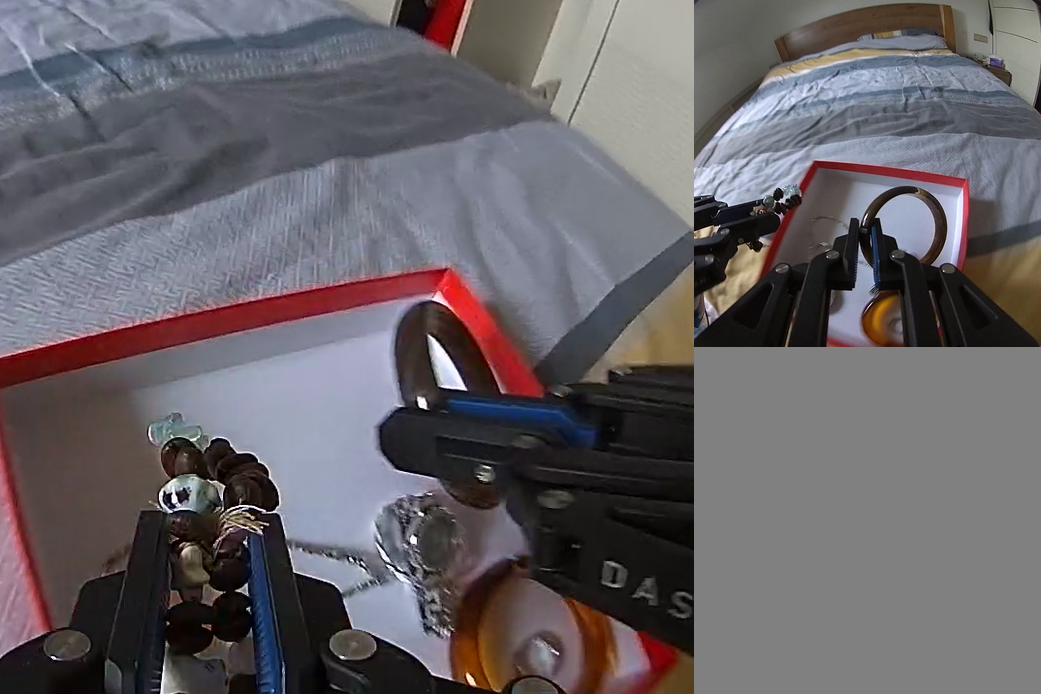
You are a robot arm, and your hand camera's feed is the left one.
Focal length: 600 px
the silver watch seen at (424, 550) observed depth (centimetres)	21
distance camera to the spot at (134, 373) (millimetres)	215
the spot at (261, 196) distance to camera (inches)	13
